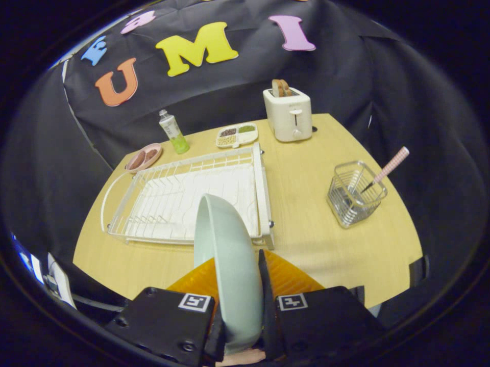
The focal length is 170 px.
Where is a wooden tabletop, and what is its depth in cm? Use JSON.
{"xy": [304, 214], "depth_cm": 32.3}
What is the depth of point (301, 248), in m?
0.269
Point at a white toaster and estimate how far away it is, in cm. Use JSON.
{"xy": [288, 114], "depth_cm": 42.7}
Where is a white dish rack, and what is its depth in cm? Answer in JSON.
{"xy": [187, 197], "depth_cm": 42.5}
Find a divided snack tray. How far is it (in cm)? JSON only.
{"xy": [237, 135], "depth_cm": 61.0}
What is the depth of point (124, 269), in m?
0.281
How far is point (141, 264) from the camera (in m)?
0.293
